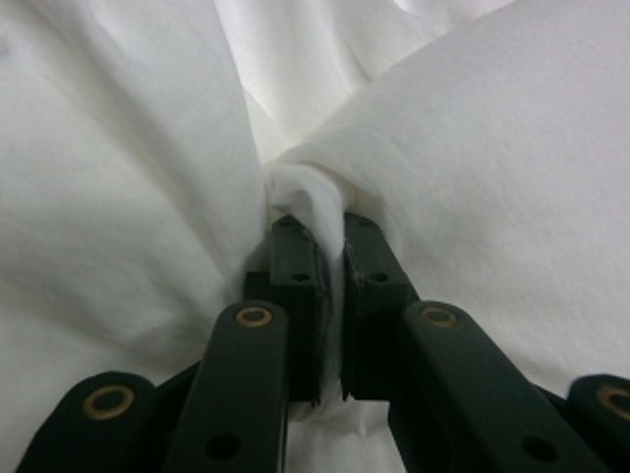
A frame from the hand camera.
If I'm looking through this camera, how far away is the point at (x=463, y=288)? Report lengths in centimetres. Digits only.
14.2
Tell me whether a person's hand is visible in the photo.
No, there is no person's hand in view.
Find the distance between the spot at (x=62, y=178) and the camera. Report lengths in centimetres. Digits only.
9.9
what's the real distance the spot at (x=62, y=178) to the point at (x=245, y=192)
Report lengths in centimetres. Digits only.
4.6
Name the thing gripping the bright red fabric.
A dark gripper, but the fabric is white.
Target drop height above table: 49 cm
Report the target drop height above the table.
49 cm
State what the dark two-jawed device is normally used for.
Grasping and holding objects.
